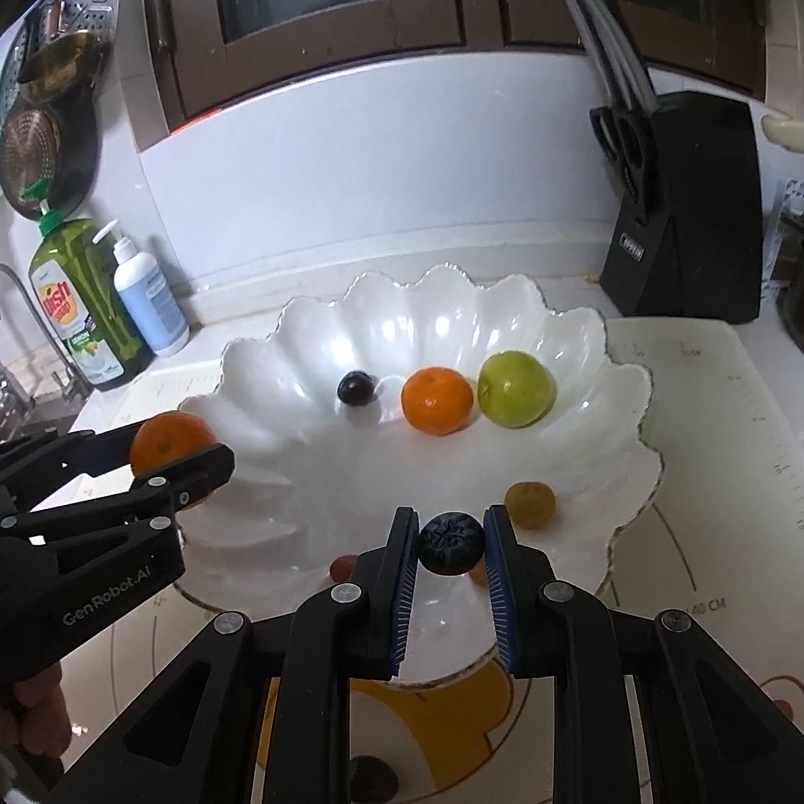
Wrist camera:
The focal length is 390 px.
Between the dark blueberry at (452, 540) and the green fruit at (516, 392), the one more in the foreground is the dark blueberry.
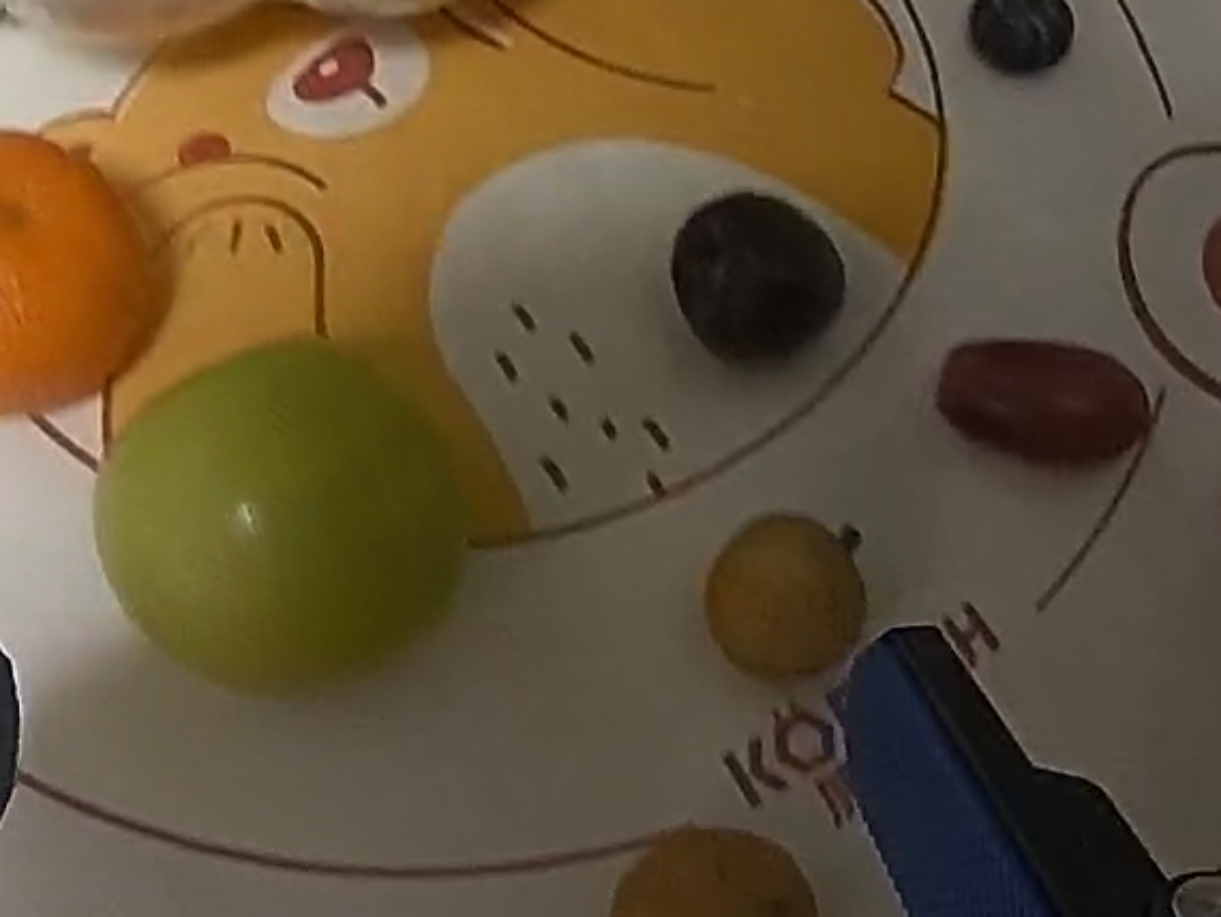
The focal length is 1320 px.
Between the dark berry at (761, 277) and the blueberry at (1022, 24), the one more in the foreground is the dark berry.
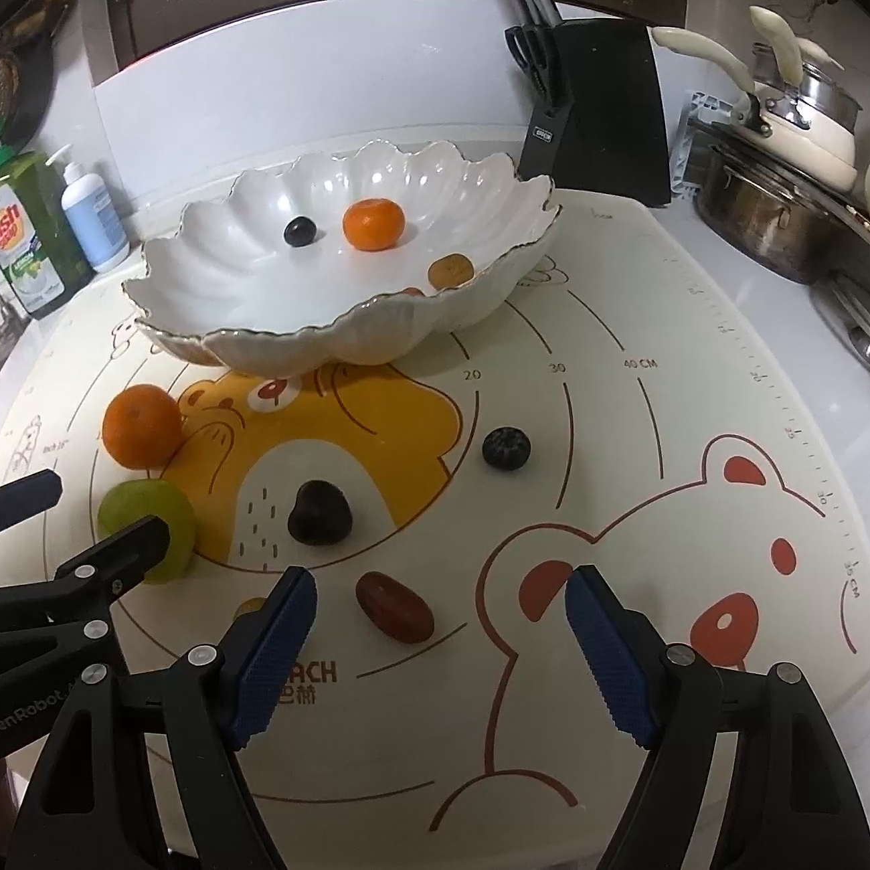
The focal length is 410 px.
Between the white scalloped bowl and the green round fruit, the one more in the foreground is the green round fruit.
